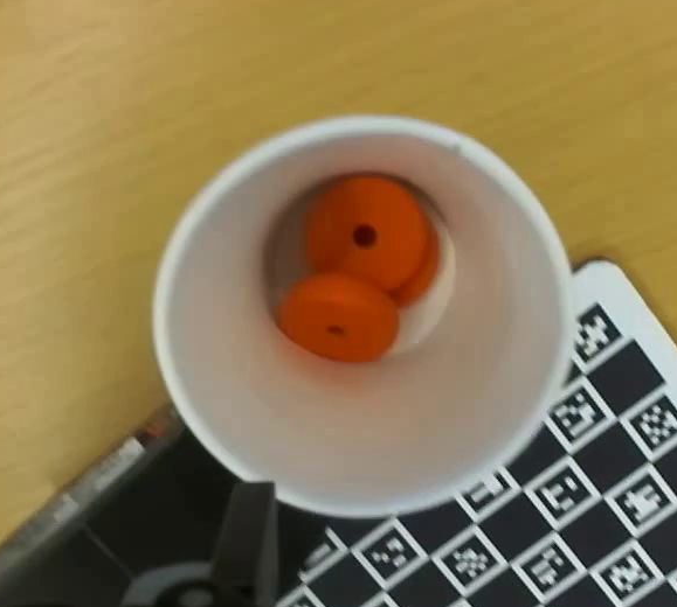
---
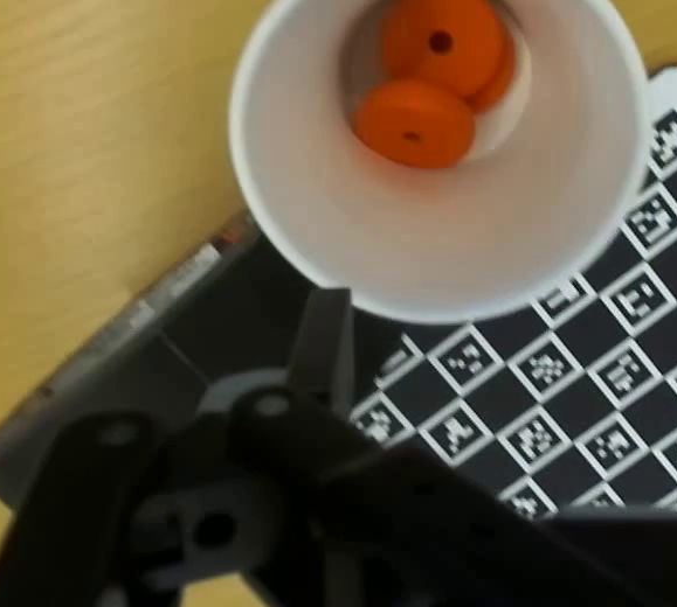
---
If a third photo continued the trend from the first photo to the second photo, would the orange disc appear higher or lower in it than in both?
Higher
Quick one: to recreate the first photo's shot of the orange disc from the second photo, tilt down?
No
